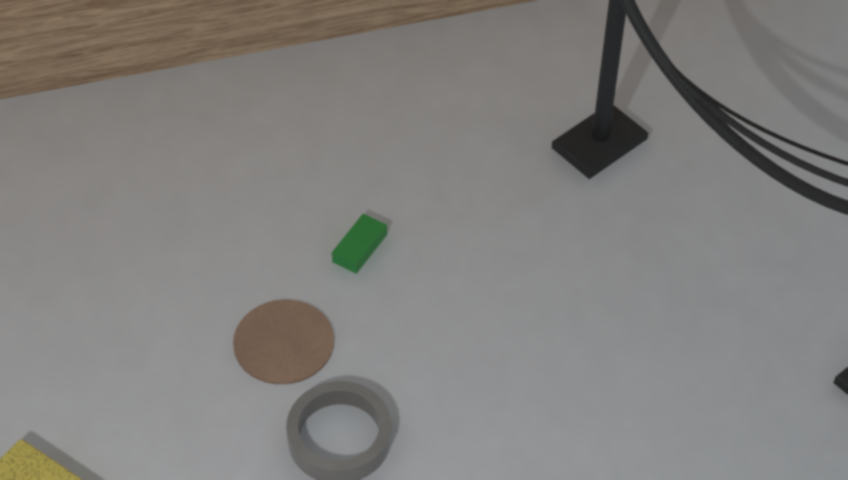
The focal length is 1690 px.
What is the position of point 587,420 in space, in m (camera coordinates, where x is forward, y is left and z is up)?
(1.615, -0.156, -0.172)

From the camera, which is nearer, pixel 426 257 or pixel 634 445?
pixel 634 445

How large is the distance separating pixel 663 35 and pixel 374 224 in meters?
0.437

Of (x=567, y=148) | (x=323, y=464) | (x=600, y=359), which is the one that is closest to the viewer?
(x=323, y=464)

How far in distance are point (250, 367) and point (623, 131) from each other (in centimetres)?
48.7

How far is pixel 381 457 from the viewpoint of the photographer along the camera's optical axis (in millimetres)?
1575

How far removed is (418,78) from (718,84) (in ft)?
1.099

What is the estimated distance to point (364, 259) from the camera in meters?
1.724

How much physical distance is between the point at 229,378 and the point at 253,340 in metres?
0.047

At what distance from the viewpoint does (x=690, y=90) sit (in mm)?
1643

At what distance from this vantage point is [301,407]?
159.4 cm

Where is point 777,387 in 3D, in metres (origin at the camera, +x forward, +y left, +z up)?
(1.640, -0.343, -0.143)

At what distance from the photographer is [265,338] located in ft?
5.469

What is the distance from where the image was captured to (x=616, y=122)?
183.2cm

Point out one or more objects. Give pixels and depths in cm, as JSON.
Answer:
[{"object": "coaster", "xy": [283, 342], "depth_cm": 166.4}]

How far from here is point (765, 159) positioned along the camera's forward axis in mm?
1613

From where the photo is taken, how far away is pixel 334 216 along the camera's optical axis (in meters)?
1.768
